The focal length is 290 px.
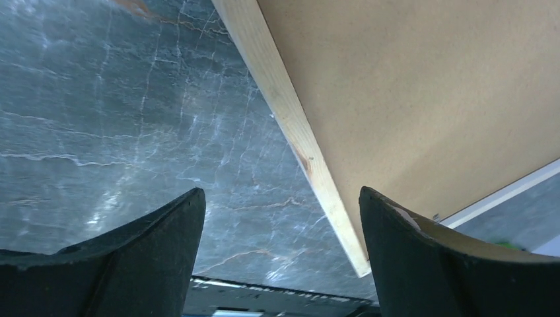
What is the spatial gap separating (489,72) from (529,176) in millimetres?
207

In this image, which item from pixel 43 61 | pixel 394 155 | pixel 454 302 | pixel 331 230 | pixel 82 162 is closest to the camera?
pixel 454 302

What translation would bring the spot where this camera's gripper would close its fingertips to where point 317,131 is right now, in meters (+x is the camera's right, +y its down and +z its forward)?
(0.023, -0.036, 0.029)

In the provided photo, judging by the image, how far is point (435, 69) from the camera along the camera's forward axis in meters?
0.177

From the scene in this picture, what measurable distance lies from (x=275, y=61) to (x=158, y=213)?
89mm

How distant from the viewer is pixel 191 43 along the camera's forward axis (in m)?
0.130

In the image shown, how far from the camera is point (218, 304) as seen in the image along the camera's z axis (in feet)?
0.969

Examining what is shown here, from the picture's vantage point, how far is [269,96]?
0.511ft

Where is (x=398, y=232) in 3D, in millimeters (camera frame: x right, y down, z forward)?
(39, 25, 98)

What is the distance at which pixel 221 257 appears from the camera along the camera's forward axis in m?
0.245

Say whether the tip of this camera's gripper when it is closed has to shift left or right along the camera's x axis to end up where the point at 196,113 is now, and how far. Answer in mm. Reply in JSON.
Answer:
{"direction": "left", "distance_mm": 45}

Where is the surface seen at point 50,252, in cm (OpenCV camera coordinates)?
(-14.9, 5.9, 17.9)

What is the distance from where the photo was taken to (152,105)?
14.3 cm

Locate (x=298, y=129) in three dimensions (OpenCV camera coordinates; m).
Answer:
(0.009, -0.018, 0.173)

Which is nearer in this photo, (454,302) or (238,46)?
(454,302)

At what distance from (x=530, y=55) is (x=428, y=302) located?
0.209m

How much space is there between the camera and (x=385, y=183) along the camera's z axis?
0.239 m

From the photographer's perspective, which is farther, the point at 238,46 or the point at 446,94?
the point at 446,94

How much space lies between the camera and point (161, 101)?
0.469ft

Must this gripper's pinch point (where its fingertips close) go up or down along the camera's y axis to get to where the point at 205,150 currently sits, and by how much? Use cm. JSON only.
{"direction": "up", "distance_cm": 2.4}

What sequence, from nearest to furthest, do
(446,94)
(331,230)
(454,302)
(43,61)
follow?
(454,302), (43,61), (446,94), (331,230)

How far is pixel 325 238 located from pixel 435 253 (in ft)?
0.704

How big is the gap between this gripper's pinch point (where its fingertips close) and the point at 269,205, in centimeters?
7.5

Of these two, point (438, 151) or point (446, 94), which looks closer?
point (446, 94)

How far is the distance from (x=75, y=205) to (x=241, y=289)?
0.601 ft

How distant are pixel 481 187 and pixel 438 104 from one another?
164 mm

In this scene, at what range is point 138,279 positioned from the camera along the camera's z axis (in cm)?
8.1
